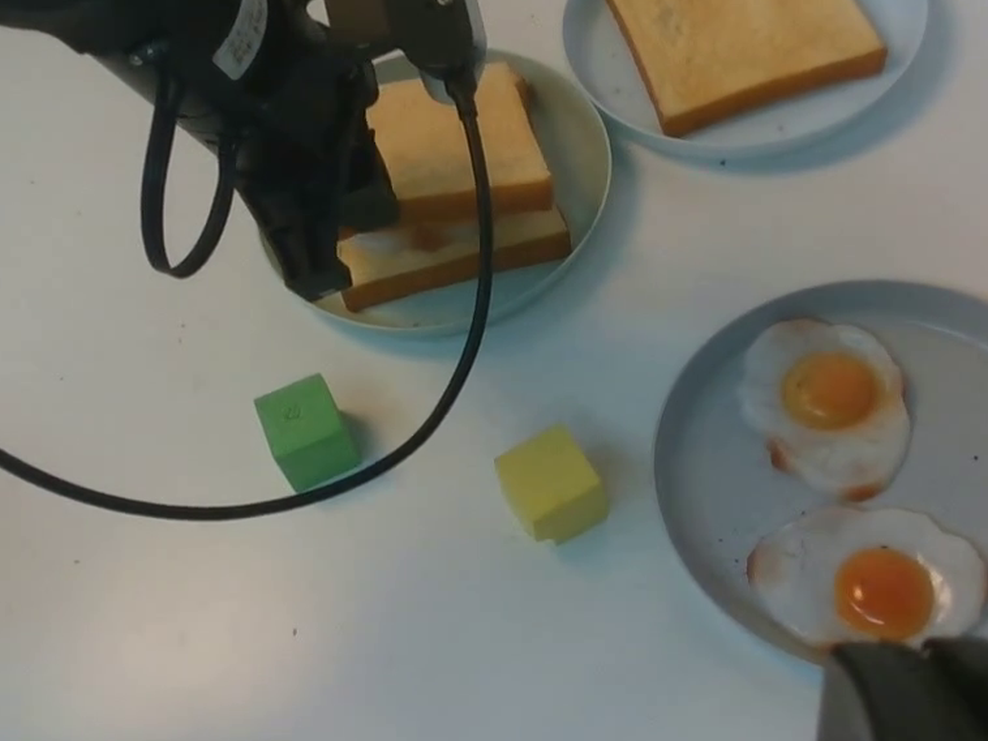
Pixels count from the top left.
Prompt: For a two-finger grasp, how wide is the green cube seen at (x=304, y=425)?
[A] 17 mm
[B] 9 mm
[C] 36 mm
Response: C

Prompt: How wide does the fried egg seen at (x=825, y=412) measure?
[A] 46 mm
[B] 29 mm
[C] 74 mm
Response: C

Prompt: Next, the distance between the fried egg seen at (x=825, y=412) and the green cube seen at (x=304, y=425).
[A] 234 mm
[B] 446 mm
Response: A

Prompt: What is the distance between the camera and the green cube seen at (x=304, y=425)?
[A] 189 mm
[B] 111 mm
[C] 542 mm
[D] 320 mm
Response: C

